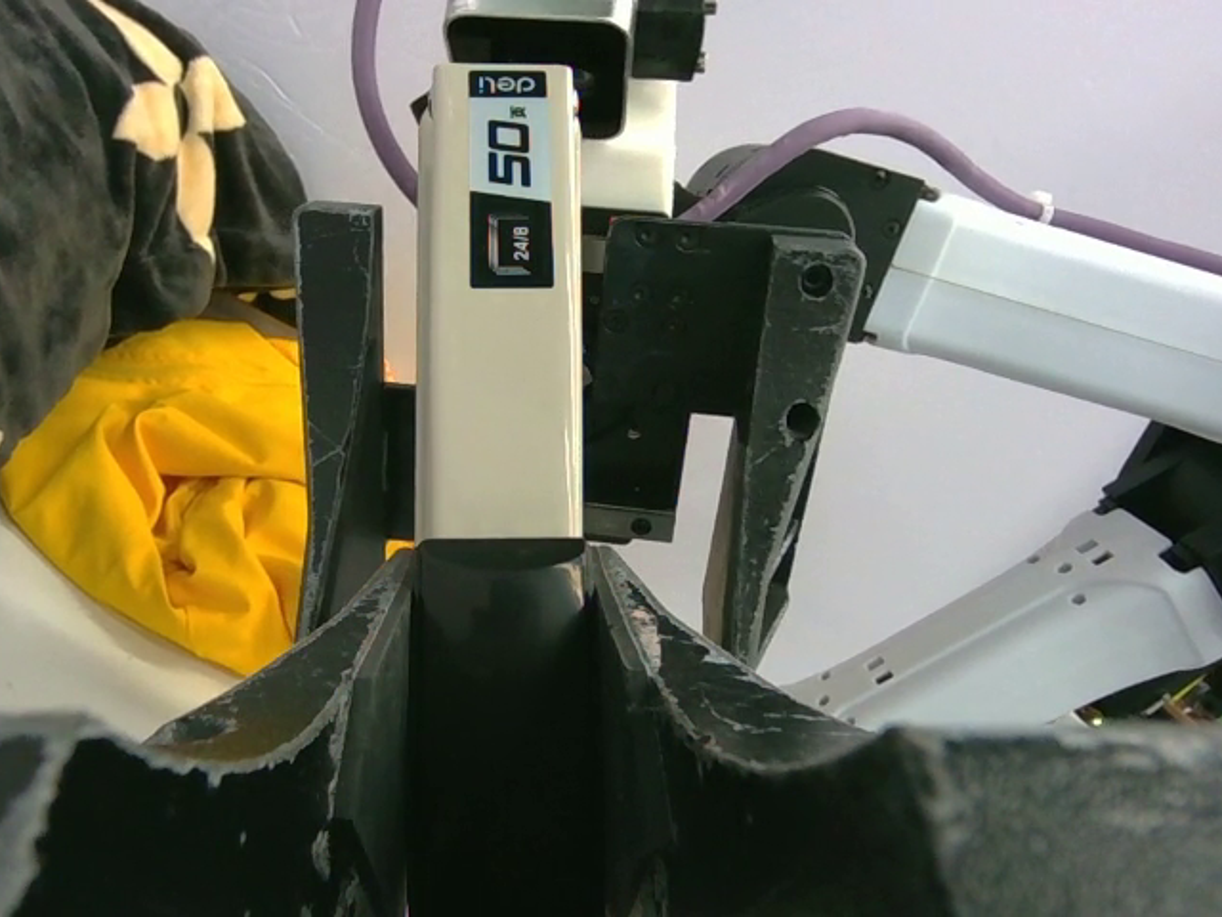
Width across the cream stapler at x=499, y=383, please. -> Close to 2.6 cm.
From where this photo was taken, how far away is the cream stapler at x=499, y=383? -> Its depth is about 12.7 cm.
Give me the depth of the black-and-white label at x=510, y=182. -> 13.3 cm or so.
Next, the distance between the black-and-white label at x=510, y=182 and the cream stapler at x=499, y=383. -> 3.4 cm or so.
